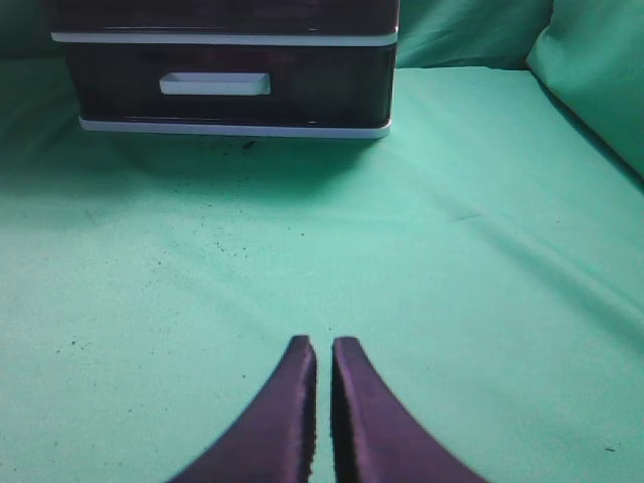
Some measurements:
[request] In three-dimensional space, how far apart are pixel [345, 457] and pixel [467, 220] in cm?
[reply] About 30.1 centimetres.
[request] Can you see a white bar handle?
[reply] Yes.
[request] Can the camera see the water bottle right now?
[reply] No.
